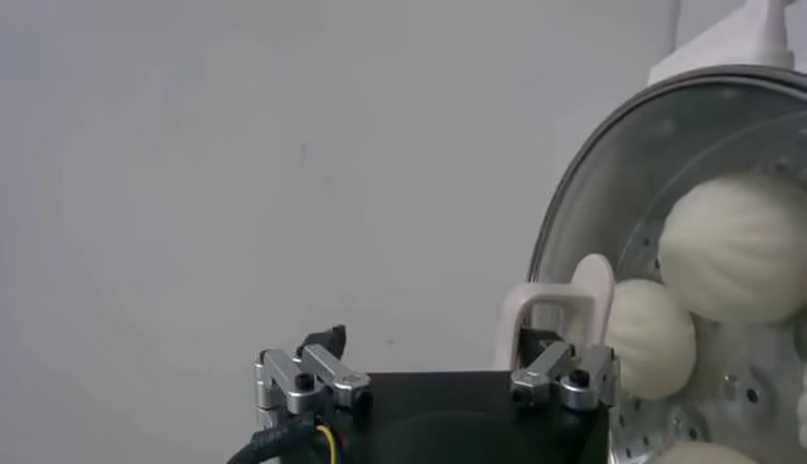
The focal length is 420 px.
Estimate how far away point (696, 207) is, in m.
0.21
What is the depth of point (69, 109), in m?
0.50
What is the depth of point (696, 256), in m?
0.21
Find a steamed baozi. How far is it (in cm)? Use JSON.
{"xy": [651, 329], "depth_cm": 26.6}
